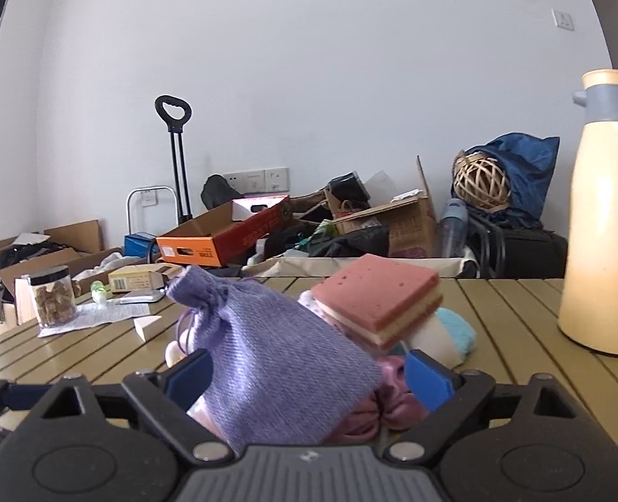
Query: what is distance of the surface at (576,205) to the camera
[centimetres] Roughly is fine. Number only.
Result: 29
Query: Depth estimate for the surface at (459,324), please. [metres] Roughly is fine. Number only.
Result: 0.31
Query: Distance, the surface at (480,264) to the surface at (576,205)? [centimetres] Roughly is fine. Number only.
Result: 29
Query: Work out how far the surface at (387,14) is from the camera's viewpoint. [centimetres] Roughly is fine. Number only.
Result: 99
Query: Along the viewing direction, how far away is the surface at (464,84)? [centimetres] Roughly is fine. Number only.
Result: 98
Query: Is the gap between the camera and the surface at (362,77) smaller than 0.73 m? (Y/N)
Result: N
